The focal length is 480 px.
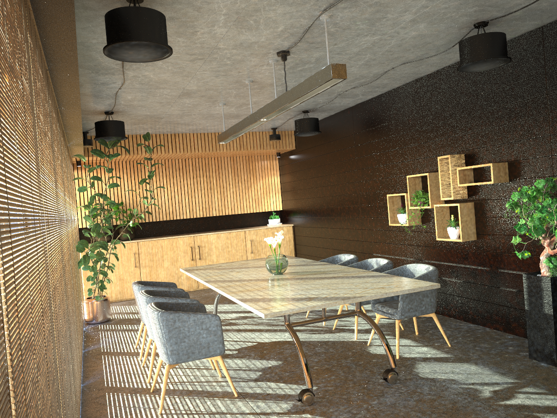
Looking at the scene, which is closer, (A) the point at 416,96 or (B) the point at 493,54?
(B) the point at 493,54

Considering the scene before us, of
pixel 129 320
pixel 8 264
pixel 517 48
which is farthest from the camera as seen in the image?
pixel 129 320

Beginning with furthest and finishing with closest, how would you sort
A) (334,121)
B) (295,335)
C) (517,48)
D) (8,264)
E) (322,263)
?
1. (334,121)
2. (322,263)
3. (517,48)
4. (295,335)
5. (8,264)

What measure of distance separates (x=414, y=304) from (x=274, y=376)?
1.76 metres

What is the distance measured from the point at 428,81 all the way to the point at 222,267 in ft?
13.3

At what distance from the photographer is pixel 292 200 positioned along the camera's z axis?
1178 centimetres

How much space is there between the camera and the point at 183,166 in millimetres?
11525

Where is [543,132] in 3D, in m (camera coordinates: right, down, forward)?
(2.88, -0.83, 5.26)

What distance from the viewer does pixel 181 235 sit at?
35.7 feet

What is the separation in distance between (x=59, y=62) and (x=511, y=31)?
4.58 metres

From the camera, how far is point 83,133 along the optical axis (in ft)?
30.3

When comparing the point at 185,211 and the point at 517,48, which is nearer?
the point at 517,48

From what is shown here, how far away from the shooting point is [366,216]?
8738 mm

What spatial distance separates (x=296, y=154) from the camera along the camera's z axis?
11.4 m

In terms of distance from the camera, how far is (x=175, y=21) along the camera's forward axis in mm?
4232

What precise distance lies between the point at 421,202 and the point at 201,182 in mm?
6215

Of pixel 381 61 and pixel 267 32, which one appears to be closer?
pixel 267 32

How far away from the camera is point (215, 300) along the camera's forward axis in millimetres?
7448

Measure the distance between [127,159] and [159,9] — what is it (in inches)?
289

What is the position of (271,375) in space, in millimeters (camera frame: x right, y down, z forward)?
(-73, 1781, 5153)

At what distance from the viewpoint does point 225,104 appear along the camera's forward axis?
7.78 metres

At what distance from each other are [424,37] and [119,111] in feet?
15.7

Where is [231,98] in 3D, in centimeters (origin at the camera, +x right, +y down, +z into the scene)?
(-71, -170, 741)
